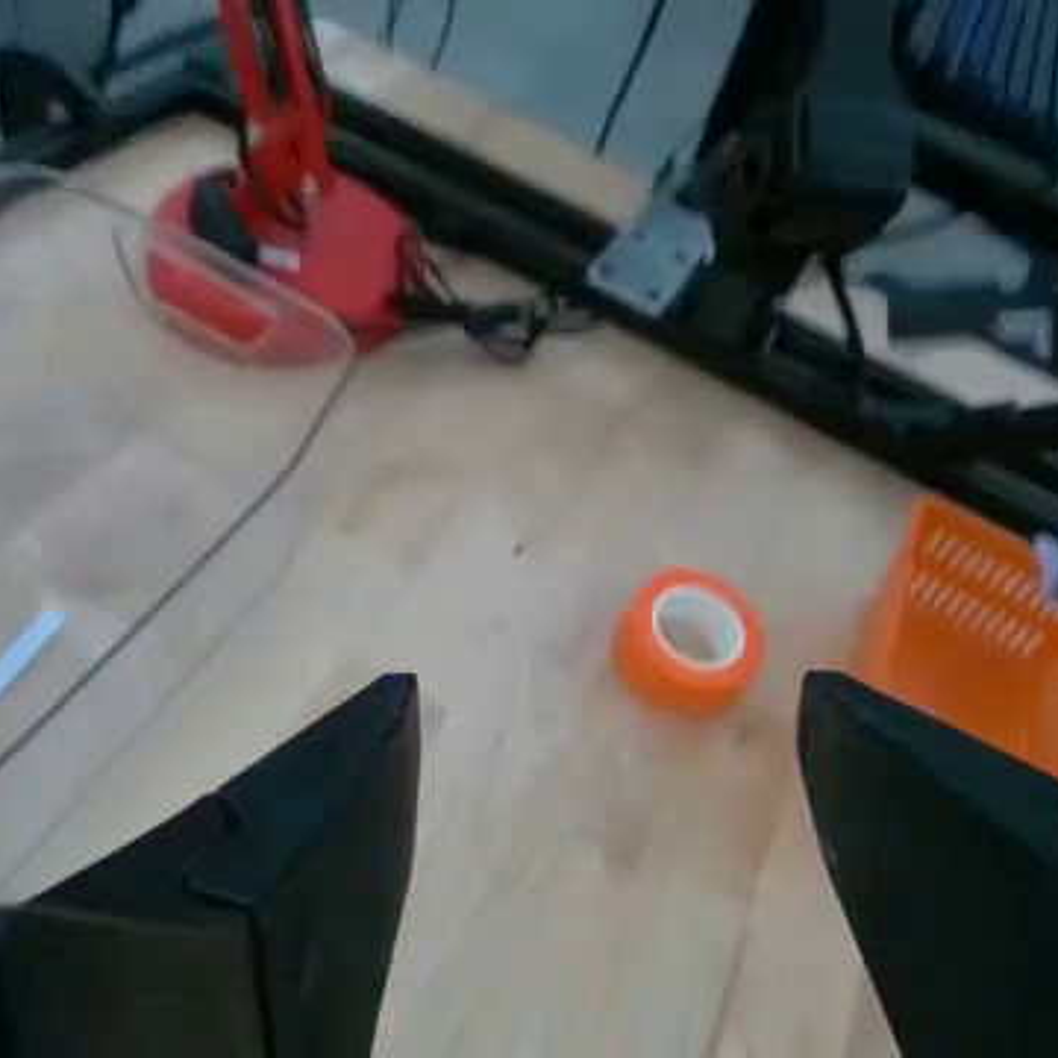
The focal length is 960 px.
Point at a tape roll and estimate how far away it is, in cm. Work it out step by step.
Position in the image: (692, 648)
Opposite edges: (650, 704), (728, 587)
Apparent size = √((728 − 650)² + (704 − 587)²) = 141 px
Actual size ≈ 6.4 cm
Distance from the camera = focal length × actual size / apparent size = 960 × 6.4 / 141 = 43.6 cm
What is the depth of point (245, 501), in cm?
42.2
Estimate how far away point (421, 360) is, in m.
0.51
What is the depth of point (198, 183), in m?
0.48
